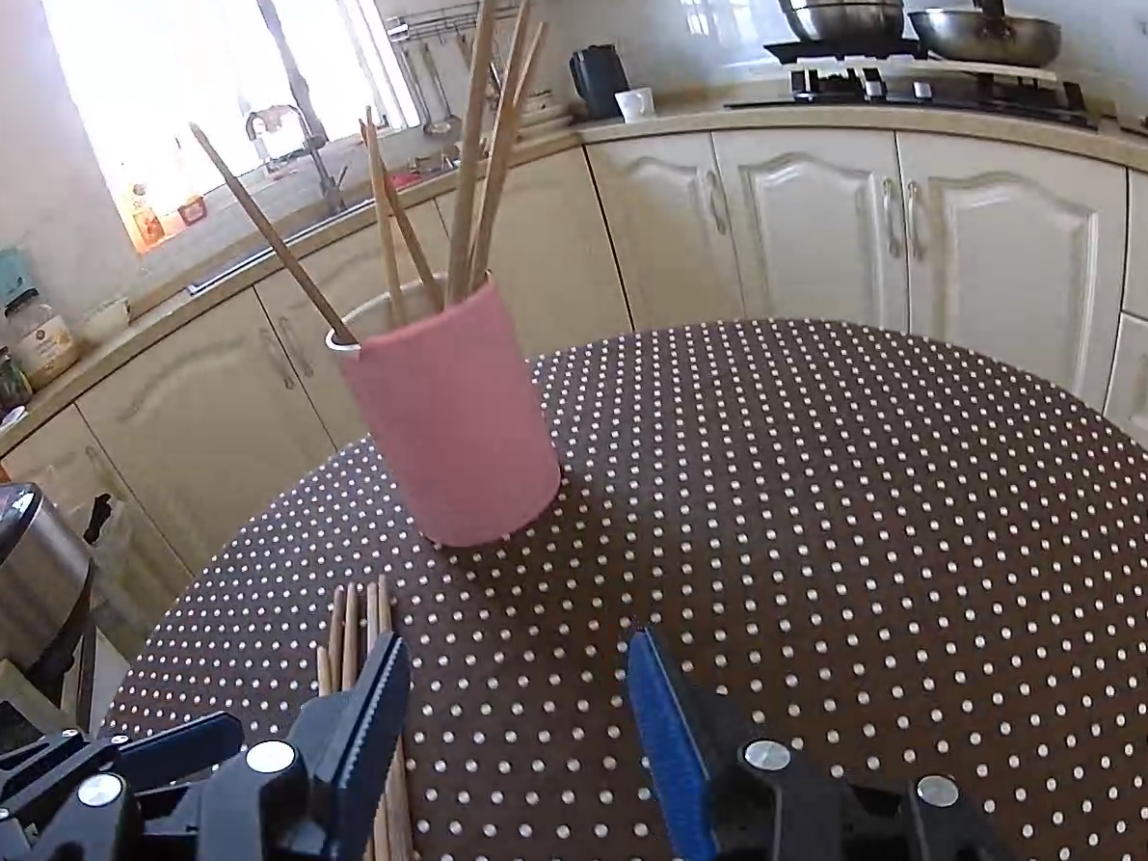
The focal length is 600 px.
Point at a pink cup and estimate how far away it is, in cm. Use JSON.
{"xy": [443, 388], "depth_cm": 23.4}
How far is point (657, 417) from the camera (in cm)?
32.3
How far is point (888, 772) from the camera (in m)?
0.138
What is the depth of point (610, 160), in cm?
126.1
